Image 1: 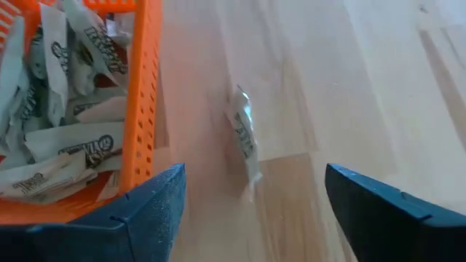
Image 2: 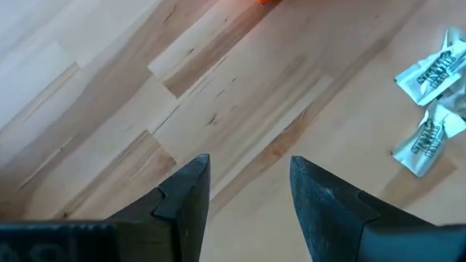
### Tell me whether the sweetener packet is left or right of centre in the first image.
Left

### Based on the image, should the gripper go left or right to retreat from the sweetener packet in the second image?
Left

